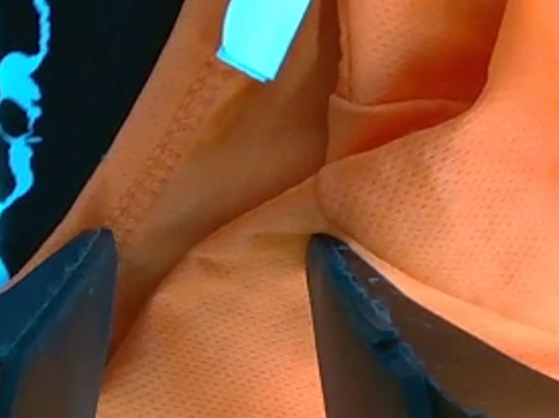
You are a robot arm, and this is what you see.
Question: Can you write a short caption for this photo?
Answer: A gripper's two dark fingers reach over folded orange mesh cloth.

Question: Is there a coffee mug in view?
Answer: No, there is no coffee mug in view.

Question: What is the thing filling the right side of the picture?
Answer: It is a piece of orange fabric with a pattern of tiny holes.

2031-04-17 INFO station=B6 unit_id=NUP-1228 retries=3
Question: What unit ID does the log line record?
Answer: The log line records the unit ID NUP-1228.

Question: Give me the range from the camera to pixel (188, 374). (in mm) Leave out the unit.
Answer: 150

